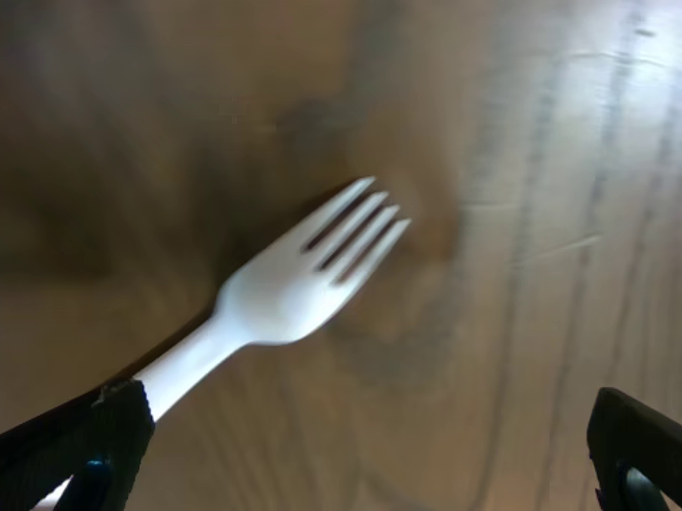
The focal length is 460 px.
[request] What depth would a depth sensor at the camera report for the fork located at (289,289)? (Unit: inches)
[reply] 5 inches
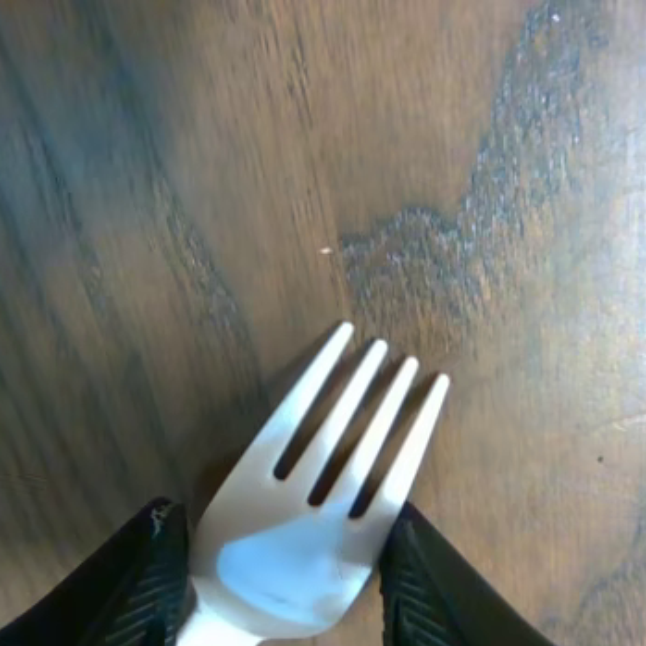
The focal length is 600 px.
[request] What depth would a depth sensor at the camera report for the fork located at (280,552)? (Unit: inches)
[reply] 4 inches
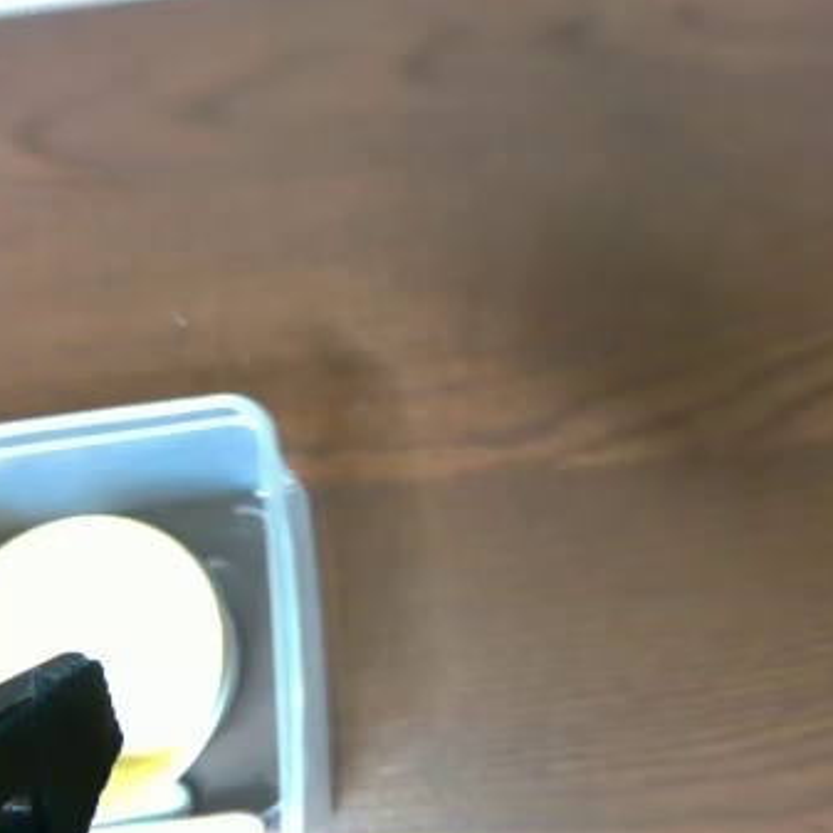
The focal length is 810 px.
[request] What depth would a depth sensor at the camera report for the container located at (171,463)? (Unit: inches)
[reply] 14 inches
